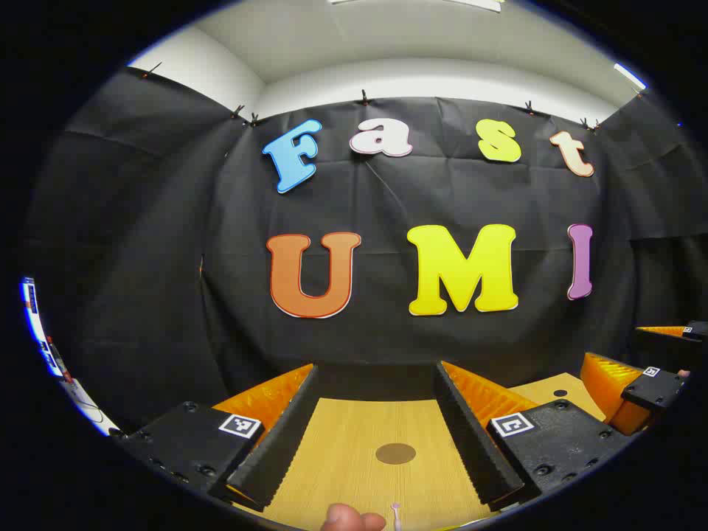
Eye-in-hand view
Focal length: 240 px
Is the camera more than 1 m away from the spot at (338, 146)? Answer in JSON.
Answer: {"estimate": false}
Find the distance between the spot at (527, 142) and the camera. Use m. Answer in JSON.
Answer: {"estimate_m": 0.516}
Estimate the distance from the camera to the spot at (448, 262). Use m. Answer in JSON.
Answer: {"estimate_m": 0.538}
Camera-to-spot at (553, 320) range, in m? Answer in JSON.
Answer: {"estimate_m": 0.485}
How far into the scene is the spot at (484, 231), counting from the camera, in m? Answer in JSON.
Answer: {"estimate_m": 0.528}
